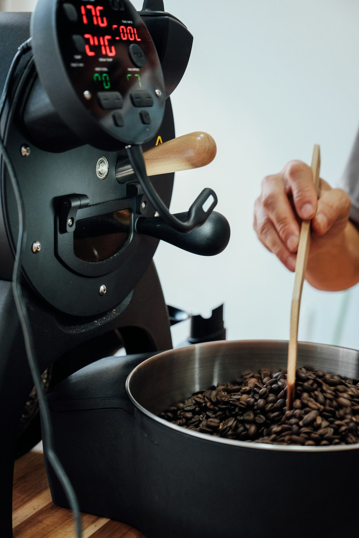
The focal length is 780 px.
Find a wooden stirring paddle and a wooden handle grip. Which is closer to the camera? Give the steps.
Wooden stirring paddle: at (299, 286), depth ≈ 80.4 cm
Wooden handle grip: at (180, 154), depth ≈ 67.4 cm
Compare the depths: 67.4 < 80.4
Answer: wooden handle grip
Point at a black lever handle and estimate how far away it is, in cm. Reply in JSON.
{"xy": [190, 239], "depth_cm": 77.0}
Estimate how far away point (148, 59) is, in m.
0.654
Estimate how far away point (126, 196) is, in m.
0.795
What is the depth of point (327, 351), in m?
0.870
